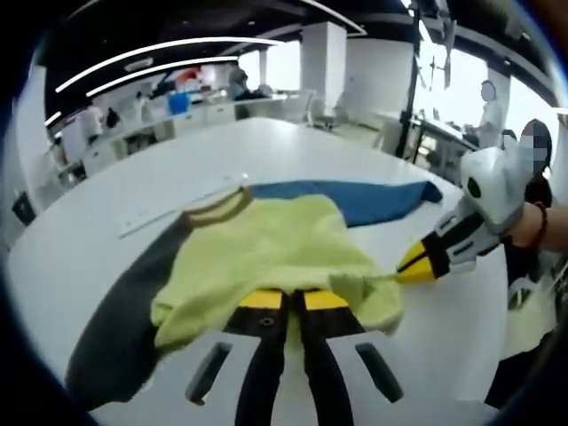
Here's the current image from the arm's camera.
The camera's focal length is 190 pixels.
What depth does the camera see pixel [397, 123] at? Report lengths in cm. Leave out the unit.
152.0
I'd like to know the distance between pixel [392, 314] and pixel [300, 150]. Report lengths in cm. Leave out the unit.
48.1
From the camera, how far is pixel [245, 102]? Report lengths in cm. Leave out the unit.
219.0
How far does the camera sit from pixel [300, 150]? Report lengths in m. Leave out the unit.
0.534
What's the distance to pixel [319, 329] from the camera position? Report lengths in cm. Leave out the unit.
6.6
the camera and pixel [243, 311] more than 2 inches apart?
yes
